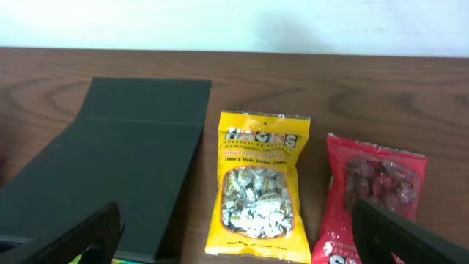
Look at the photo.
(1) If I poke the left side of the yellow packet at pixel (x=256, y=226), as seen in the image, does it move closer to the red candy packet at pixel (x=378, y=172)?
Solution: yes
(2) If someone pokes the left side of the red candy packet at pixel (x=378, y=172) from the camera's perspective, does it slide farther or closer with respect to the yellow packet at pixel (x=256, y=226)?
Solution: farther
